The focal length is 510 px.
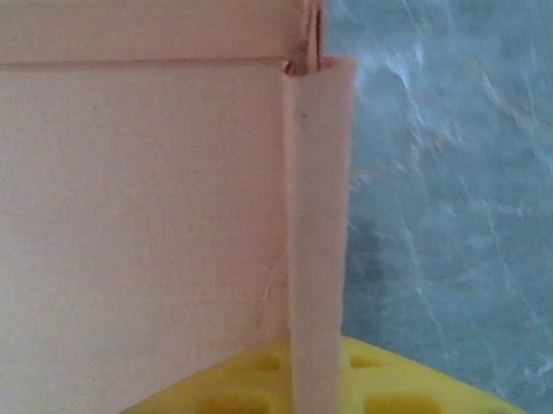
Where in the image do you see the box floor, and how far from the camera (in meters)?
(88, 251), 0.126 meters

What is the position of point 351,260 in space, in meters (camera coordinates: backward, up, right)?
(-0.130, -0.013, 0.019)

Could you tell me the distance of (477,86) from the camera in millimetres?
125

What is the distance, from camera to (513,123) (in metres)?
0.13

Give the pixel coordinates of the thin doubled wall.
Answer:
(319, 239)

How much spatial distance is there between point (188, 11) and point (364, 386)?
0.09 meters

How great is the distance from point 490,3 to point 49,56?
0.11m

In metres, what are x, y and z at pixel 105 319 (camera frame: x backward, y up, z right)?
(-0.128, -0.027, -0.041)

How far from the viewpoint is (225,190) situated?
0.400 ft

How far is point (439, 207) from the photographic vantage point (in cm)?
12.8

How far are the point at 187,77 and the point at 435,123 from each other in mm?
63

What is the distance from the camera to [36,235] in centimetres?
12.5

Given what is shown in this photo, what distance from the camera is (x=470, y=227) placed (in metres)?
0.13

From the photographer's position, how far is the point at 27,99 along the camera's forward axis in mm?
121

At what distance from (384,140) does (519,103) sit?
37 mm

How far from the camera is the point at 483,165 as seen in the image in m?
0.13
